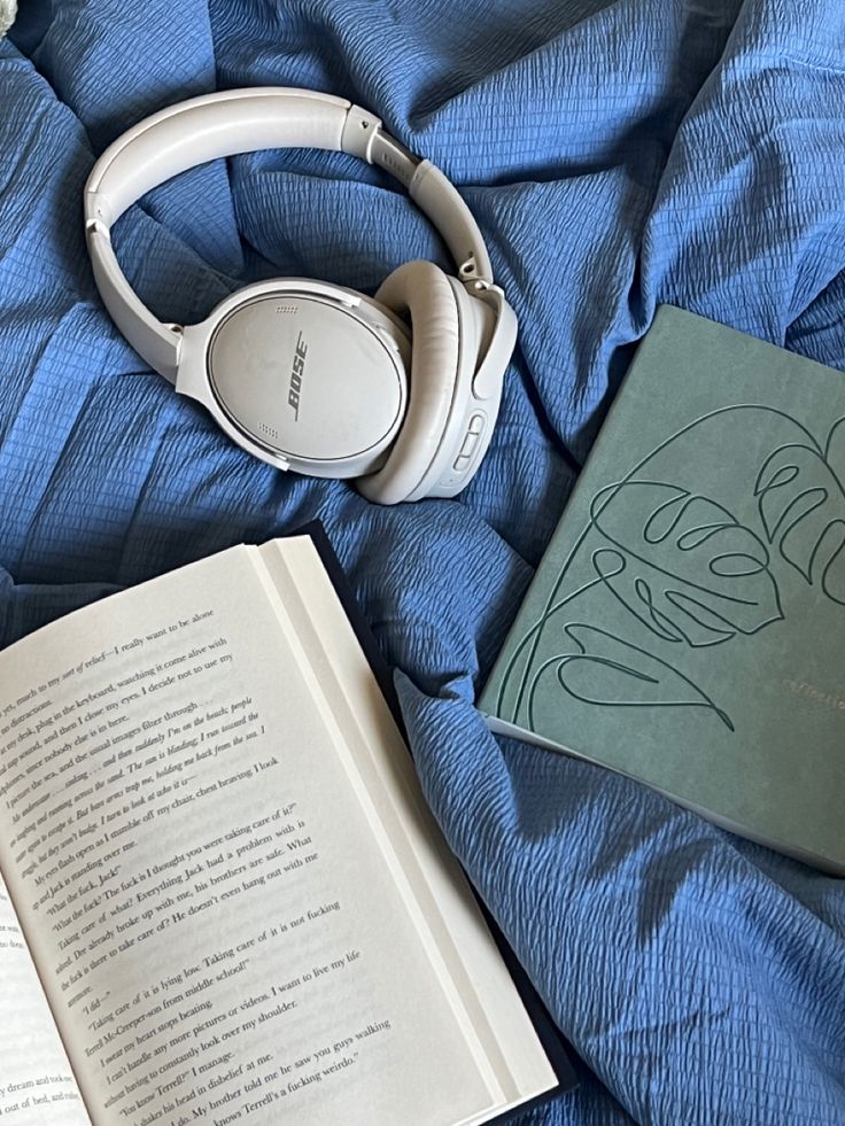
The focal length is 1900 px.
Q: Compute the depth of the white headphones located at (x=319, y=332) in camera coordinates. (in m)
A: Approximately 0.684 m.
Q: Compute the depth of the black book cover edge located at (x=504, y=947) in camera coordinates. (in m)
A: Approximately 0.656 m.
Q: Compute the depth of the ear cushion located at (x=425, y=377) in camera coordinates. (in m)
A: Approximately 0.684 m.
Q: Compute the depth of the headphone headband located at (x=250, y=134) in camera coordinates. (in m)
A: Approximately 0.755 m.
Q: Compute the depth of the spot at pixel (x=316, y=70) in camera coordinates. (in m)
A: Approximately 0.802 m.
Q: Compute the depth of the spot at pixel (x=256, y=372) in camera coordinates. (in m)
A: Approximately 0.686 m.
